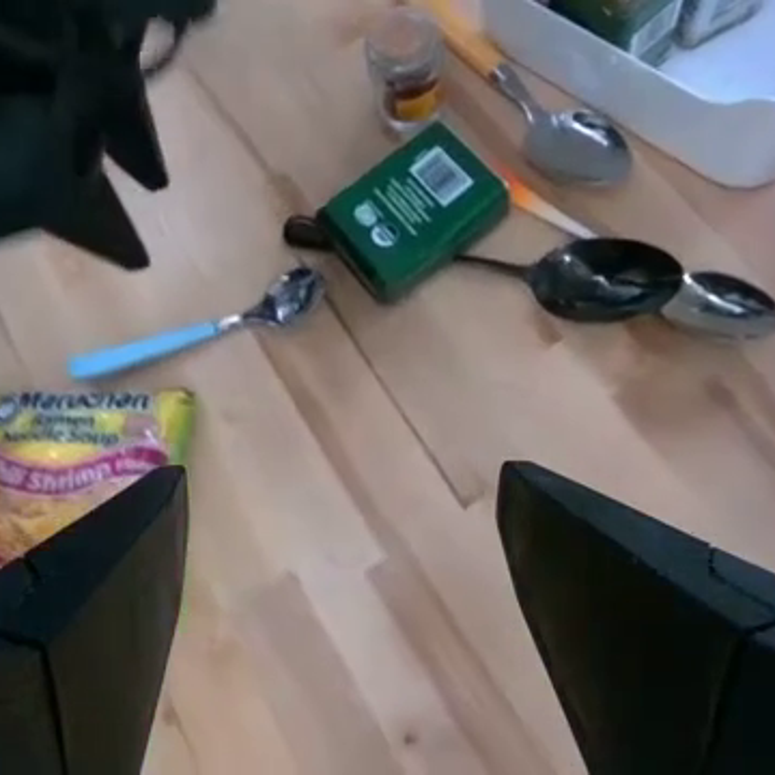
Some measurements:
the green packet grip opening = 8.2 cm
the green packet depth = 35.1 cm
